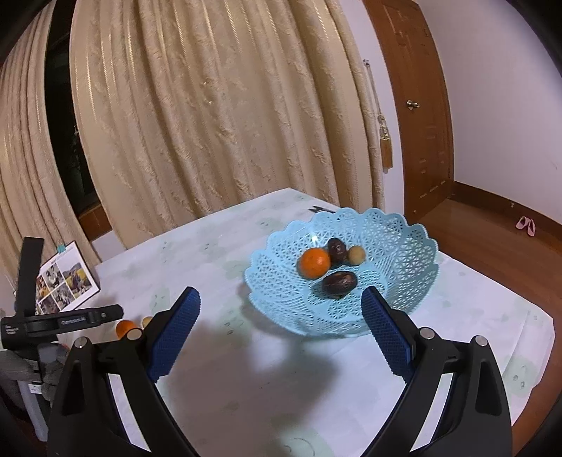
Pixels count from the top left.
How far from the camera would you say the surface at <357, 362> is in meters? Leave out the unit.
0.160
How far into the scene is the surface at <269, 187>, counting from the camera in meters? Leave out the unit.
0.888
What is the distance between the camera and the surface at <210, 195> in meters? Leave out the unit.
0.799
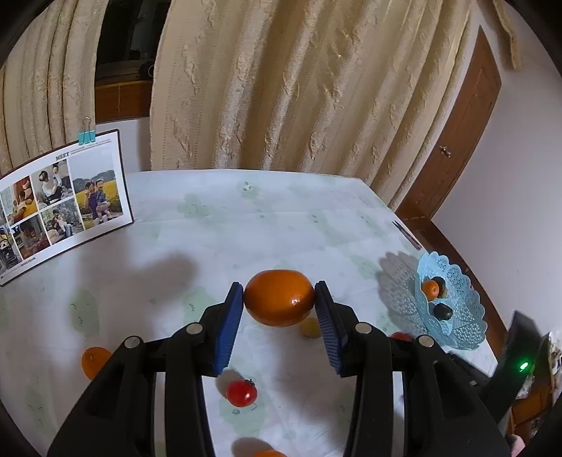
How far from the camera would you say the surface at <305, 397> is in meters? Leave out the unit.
0.177
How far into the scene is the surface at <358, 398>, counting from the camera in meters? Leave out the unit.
0.044
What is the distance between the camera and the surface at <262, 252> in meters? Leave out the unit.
0.311
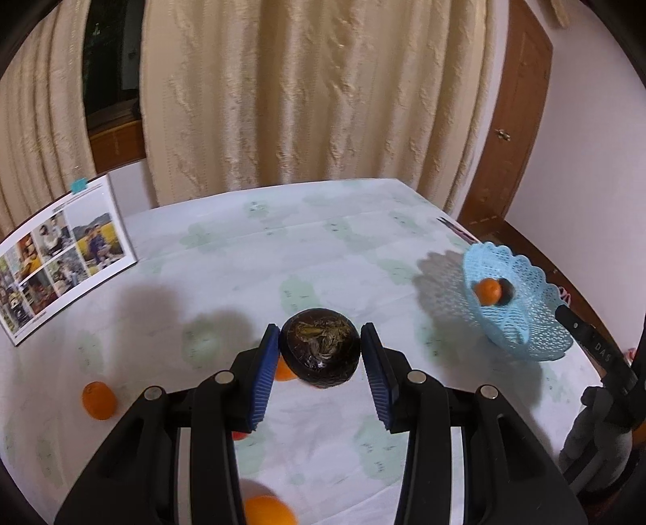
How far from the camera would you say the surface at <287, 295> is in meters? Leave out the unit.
0.288
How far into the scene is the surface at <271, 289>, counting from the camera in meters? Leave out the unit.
0.293
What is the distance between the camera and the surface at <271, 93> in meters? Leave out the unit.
0.493
